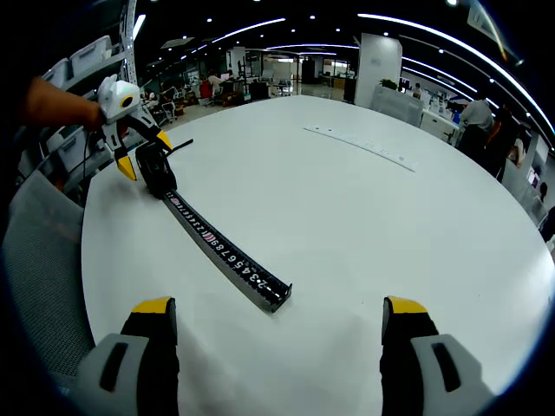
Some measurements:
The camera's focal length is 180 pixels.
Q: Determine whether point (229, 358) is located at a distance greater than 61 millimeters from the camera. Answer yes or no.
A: Yes
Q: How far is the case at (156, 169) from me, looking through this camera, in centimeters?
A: Approximately 22.2 centimeters.
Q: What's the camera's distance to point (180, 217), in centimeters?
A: Depth: 21.1 centimeters.
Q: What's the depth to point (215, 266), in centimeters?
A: It's about 17.2 centimeters away.
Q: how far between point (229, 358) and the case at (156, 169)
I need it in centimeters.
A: Around 25.9 centimeters.
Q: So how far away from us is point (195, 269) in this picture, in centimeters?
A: Maybe 16.8 centimeters.
